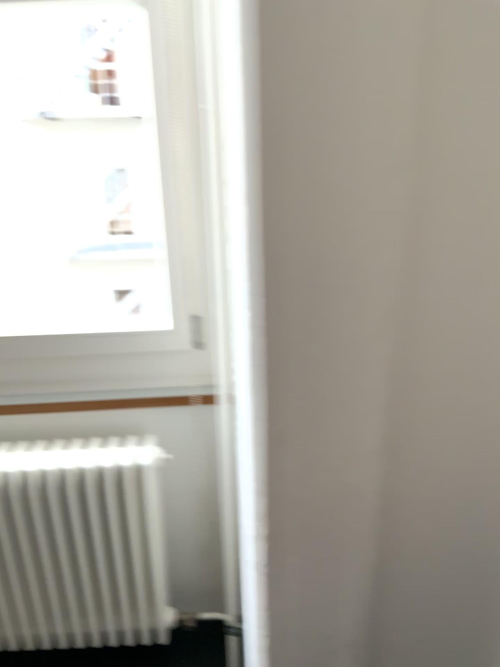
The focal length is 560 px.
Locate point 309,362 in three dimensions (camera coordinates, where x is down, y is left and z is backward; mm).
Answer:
(55, -93, -858)

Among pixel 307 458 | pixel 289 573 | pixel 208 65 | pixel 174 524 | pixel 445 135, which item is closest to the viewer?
pixel 445 135

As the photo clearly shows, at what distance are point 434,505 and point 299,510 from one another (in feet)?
0.81

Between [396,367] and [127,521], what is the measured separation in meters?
0.88

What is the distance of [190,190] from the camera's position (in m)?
1.30

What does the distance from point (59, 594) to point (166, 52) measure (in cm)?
138

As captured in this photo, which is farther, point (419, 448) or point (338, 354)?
point (419, 448)

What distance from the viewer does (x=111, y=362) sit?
4.75ft

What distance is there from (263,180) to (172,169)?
58 centimetres

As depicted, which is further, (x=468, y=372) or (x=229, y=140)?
(x=229, y=140)

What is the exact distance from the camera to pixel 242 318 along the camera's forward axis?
1.09 metres

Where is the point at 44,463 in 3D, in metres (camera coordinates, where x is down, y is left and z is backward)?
(0.34, 0.50, -1.37)

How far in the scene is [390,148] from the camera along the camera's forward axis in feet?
2.47

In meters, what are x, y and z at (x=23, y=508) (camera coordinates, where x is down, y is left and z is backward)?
(0.45, 0.56, -1.39)

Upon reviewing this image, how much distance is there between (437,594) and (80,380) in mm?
962

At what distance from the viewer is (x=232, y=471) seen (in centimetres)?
147

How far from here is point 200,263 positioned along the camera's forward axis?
1.34 m

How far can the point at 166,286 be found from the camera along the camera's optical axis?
1.38 meters

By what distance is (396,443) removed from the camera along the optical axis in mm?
937

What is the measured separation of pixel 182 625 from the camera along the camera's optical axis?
5.59 feet

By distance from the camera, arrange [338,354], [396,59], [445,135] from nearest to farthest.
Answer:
[396,59], [445,135], [338,354]

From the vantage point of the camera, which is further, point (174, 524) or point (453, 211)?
point (174, 524)

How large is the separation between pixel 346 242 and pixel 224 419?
0.67 m
